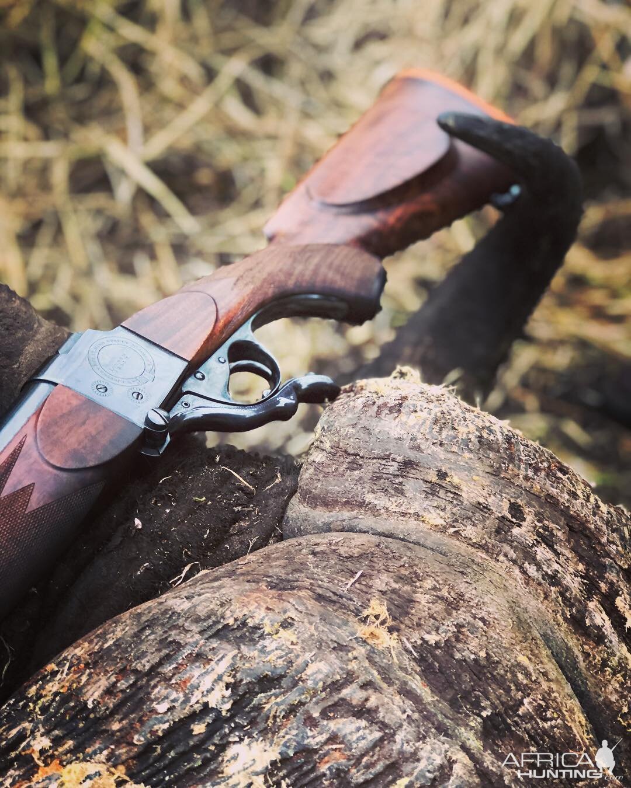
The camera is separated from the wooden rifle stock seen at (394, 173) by 82.1 cm.
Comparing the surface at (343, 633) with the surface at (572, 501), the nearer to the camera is the surface at (343, 633).
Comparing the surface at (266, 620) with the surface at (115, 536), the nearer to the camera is the surface at (266, 620).
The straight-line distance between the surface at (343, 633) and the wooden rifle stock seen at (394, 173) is 37.9 cm.
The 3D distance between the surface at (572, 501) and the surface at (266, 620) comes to 20.5 cm.
